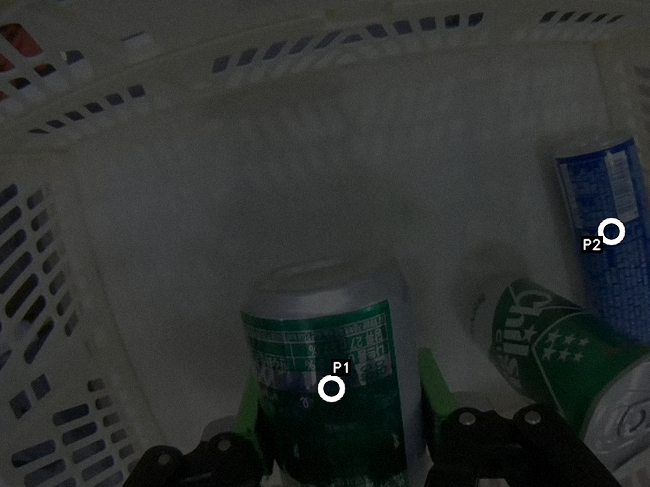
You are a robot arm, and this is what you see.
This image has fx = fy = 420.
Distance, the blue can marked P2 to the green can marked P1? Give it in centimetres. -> 18
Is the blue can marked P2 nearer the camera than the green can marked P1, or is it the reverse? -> green can
